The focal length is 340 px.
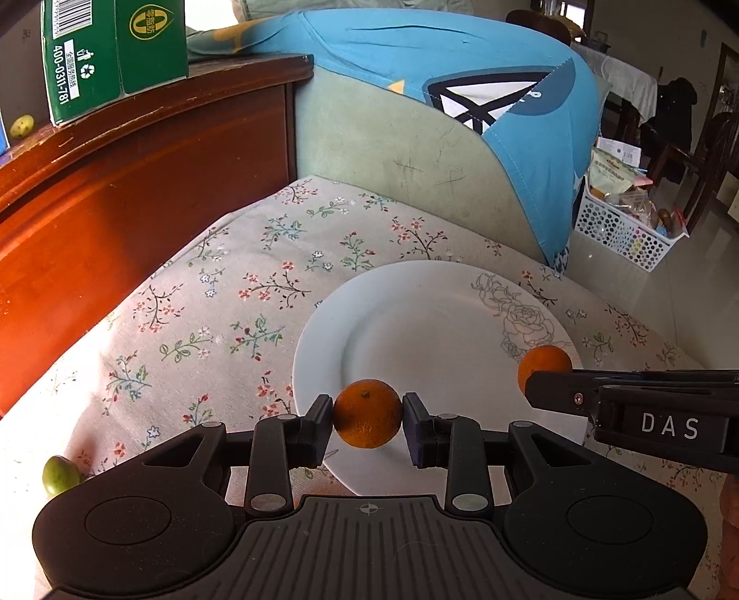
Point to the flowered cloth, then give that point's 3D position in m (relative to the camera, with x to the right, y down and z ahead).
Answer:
(221, 286), at (-0.128, -0.028, 0.277)

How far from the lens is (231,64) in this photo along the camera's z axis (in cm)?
24.5

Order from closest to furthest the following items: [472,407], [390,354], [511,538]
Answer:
[511,538]
[472,407]
[390,354]

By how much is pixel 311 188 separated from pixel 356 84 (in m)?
0.132

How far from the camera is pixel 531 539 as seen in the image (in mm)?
47

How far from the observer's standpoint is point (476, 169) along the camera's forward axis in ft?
0.955

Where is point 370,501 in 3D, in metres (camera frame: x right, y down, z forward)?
(0.000, 0.036, 0.061)

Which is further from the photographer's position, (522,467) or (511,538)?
(522,467)

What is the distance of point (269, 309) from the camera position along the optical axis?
0.868 ft

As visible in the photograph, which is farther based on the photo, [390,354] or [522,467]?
[390,354]

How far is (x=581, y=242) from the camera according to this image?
1040 millimetres

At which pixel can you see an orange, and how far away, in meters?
(368, 414), 0.136 meters

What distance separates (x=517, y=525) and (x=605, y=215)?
1.200 meters

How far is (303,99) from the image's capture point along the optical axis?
13.44 inches

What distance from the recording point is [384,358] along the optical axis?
23.3 centimetres

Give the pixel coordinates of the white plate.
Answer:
(323, 350)

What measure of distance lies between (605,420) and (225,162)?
0.366m

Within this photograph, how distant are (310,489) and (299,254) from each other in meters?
0.203

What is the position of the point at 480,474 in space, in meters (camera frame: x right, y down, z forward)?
(0.025, 0.035, 0.070)

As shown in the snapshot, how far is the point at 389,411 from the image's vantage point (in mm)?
138
